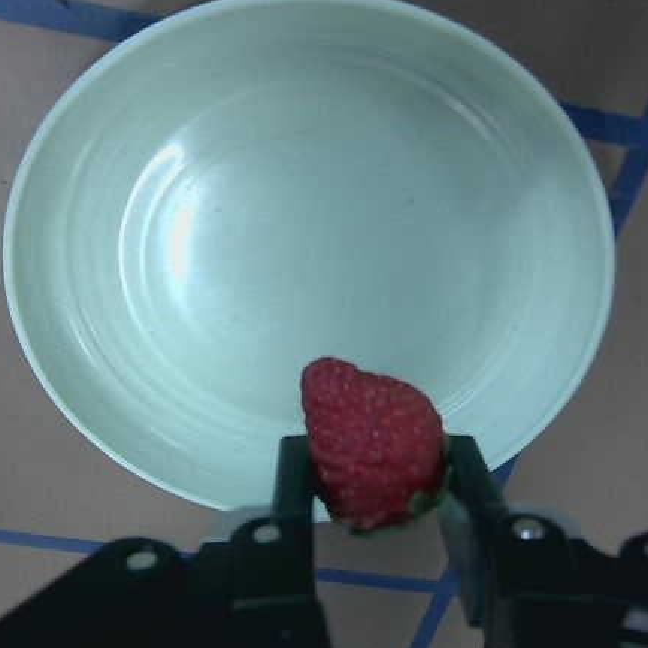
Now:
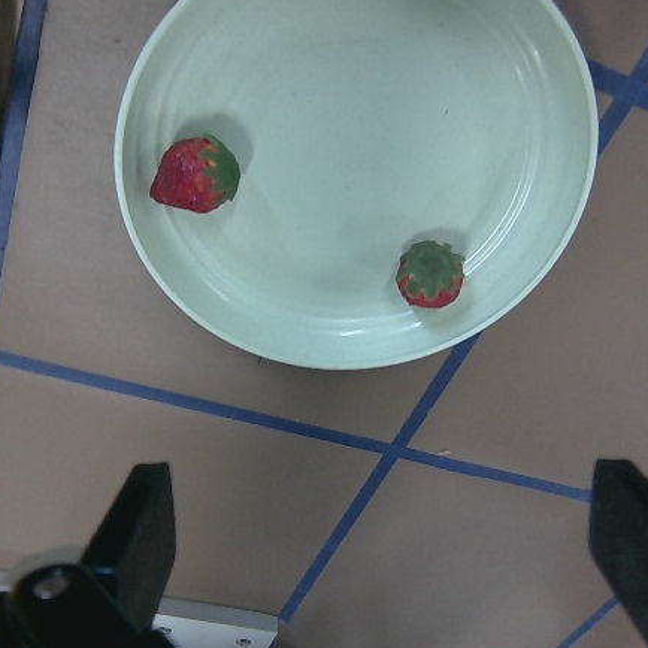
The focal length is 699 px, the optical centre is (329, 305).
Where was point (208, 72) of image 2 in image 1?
[109, 203]
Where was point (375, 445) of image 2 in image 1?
[418, 584]
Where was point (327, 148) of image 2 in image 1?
[274, 264]
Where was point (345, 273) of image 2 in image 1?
hidden
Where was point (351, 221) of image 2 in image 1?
[324, 342]
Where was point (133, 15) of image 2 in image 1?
[16, 152]
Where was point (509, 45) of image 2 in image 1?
[470, 110]
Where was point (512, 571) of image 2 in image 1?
out of view
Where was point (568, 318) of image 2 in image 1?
[628, 416]
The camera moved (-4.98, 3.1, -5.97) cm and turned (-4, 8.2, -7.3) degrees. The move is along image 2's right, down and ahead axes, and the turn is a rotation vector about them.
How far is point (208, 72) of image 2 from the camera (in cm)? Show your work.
In image 1: (109, 203)
Lens distortion: small
Corrected for the turn = (109, 203) rotated by (4, -8.2, 7.3) degrees = (9, 109)
Shift in x = 9 - 208 = -199 px
Pixels from centre = 9 - 329 = -320 px
Depth = (focal length * move right - pixels from centre * move ahead) / shift = (699 * (-4.98) - (-320) * (-5.97)) / (-199) = (-3481.02 - 1910.4) / (-199) = -5391.42 / (-199) = 27.1 cm
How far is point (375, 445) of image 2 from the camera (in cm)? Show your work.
In image 1: (418, 584)
Lens distortion: small
Corrected for the turn = (418, 584) rotated by (4, -8.2, 7.3) degrees = (285, 530)
Shift in x = 285 - 375 = -90 px
Pixels from centre = 285 - 329 = -44 px
Depth = (focal length * move right - pixels from centre * move ahead) / shift = (699 * (-4.98) - (-44) * (-5.97)) / (-90) = (-3481.02 - 262.68) / (-90) = -3743.7 / (-90) = 41.6 cm
